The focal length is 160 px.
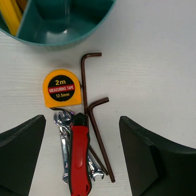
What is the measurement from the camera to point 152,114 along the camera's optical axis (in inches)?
11.67

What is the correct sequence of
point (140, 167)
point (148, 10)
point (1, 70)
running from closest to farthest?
1. point (140, 167)
2. point (1, 70)
3. point (148, 10)

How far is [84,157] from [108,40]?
0.634ft

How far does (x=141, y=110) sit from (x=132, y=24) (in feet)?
0.481

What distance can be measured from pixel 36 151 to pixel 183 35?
0.966ft

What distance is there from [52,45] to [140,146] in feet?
0.410

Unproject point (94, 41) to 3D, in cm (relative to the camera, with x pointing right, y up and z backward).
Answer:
(-0.6, 9.0, -25.5)

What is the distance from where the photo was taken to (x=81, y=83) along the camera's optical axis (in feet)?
0.858

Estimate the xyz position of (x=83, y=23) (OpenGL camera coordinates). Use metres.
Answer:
(-0.022, 0.109, -0.232)

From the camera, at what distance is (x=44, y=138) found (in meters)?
0.264

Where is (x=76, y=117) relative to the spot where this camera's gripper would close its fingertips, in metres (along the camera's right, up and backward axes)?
(-0.019, -0.012, -0.106)

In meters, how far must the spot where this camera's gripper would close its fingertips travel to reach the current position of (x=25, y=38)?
0.102

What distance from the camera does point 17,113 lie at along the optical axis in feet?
0.814

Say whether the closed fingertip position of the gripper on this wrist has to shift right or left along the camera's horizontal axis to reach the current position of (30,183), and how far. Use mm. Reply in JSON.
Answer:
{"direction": "left", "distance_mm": 34}

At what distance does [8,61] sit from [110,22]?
17.0 cm

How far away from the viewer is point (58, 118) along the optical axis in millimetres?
260

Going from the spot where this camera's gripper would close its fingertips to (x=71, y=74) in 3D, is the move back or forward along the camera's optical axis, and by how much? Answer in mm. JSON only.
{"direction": "forward", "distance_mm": 90}

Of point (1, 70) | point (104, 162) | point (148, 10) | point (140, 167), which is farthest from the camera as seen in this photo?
point (104, 162)

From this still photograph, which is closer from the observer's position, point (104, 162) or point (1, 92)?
point (1, 92)

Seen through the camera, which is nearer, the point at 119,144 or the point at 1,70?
the point at 1,70

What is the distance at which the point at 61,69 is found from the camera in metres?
0.239

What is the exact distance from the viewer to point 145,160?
0.085 meters

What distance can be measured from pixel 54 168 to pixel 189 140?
265mm

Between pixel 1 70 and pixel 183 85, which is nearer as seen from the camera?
pixel 1 70

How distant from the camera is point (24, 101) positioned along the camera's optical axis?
24.7cm

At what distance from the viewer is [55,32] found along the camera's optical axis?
0.238 m

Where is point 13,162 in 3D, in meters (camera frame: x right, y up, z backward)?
(-0.047, -0.036, -0.084)
